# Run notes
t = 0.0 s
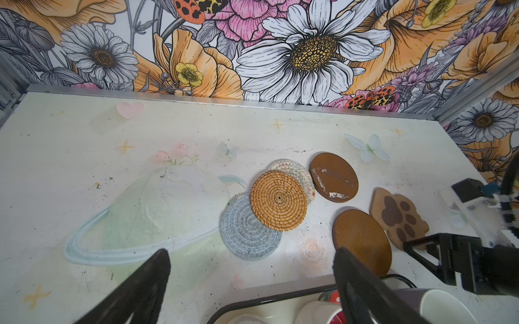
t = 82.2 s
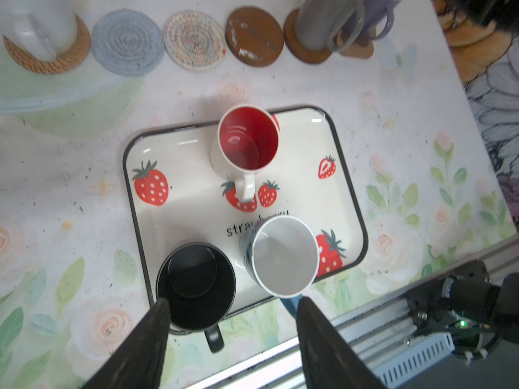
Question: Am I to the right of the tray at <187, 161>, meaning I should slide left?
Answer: Yep

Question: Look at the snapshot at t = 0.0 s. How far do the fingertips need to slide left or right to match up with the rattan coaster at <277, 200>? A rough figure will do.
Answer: 50 mm to the right to line up with the rattan coaster at <277, 200>.

